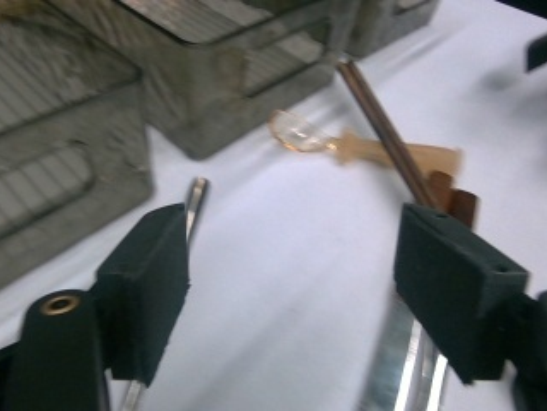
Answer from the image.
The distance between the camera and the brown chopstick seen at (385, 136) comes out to 24.1 cm.
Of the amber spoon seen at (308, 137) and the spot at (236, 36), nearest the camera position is the spot at (236, 36).
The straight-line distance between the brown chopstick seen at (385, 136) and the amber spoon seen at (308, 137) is 5.0 cm.
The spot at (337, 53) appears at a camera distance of 28.1 cm.
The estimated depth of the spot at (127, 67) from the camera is 16.0 cm.
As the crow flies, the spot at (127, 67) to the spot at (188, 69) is 3.2 cm.
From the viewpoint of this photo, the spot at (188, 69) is 18.2 cm away.
